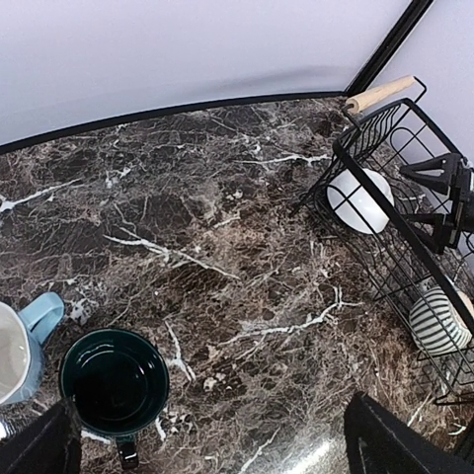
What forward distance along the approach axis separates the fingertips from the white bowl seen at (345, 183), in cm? 38 cm
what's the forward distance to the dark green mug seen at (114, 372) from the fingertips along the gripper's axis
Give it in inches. 7 in
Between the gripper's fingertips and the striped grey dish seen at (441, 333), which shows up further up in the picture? The striped grey dish seen at (441, 333)
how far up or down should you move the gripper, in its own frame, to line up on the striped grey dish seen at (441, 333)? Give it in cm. Down: 18 cm
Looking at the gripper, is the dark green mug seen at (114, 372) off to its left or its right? Left
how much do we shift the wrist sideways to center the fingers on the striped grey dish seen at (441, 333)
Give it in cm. Right: 31 cm
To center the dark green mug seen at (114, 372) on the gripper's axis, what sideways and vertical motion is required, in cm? Left: 10 cm / down: 16 cm
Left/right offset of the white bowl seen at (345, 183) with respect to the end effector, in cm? Right: 19 cm
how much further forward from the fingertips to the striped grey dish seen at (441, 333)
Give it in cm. 22 cm
